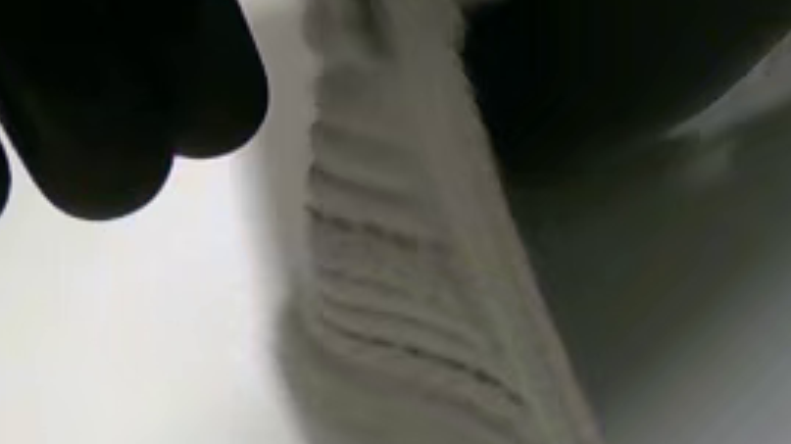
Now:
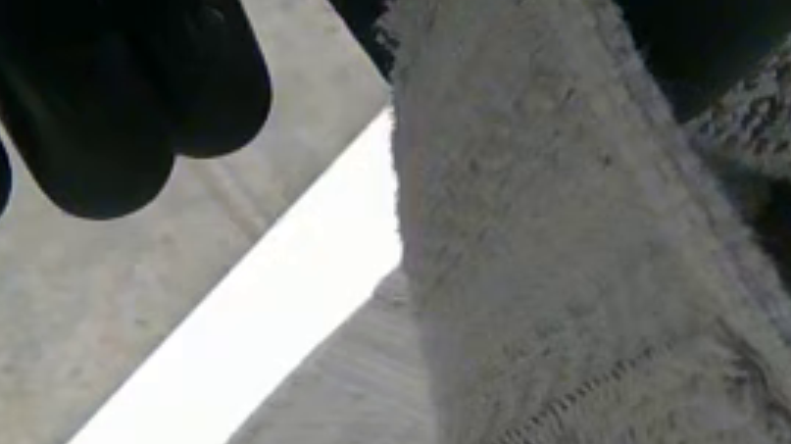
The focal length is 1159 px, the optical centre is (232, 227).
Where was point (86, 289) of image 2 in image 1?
out of view
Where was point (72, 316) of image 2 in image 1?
out of view
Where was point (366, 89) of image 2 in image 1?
out of view
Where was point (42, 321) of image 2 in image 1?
out of view
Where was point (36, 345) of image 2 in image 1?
out of view
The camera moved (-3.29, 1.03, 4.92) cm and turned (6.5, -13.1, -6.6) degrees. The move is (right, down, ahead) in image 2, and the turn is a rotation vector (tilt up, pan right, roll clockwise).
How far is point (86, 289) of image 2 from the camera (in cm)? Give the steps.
In image 1: out of view, so can't triangulate
Estimated depth ≈ 61.0 cm
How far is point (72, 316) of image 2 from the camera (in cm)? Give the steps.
In image 1: out of view, so can't triangulate
Estimated depth ≈ 60.7 cm
